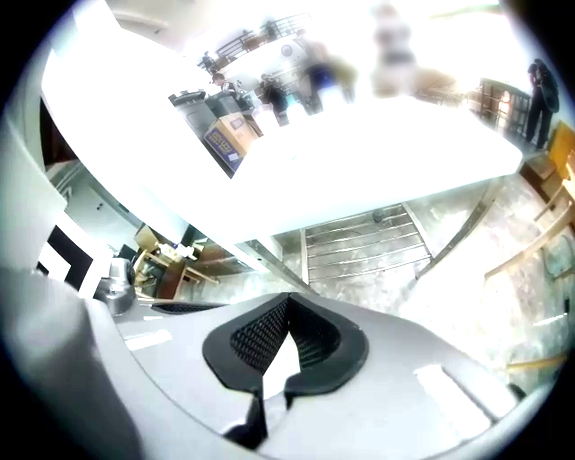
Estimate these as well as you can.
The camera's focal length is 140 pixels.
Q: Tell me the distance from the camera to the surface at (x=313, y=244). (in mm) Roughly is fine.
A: 1066
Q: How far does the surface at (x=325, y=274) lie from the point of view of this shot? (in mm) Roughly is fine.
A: 914
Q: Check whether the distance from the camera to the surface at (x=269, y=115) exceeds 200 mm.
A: yes
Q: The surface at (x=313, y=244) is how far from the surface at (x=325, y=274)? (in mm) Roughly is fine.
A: 255
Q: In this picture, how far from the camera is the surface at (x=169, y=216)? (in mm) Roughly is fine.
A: 1163
